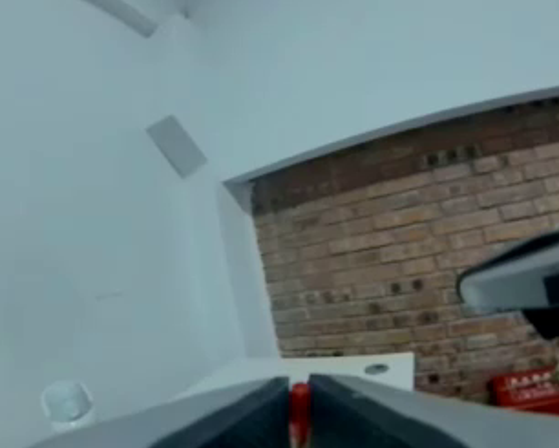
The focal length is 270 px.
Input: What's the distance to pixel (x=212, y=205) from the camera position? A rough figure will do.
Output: about 90 centimetres
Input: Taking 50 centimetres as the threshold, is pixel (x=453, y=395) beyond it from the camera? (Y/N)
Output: Y
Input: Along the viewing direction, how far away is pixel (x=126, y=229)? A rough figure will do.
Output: about 71 centimetres
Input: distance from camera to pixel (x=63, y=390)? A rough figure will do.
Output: about 30 centimetres
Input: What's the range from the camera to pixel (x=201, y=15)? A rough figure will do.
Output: about 104 centimetres
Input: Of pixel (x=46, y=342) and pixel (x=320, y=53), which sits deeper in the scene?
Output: pixel (x=320, y=53)
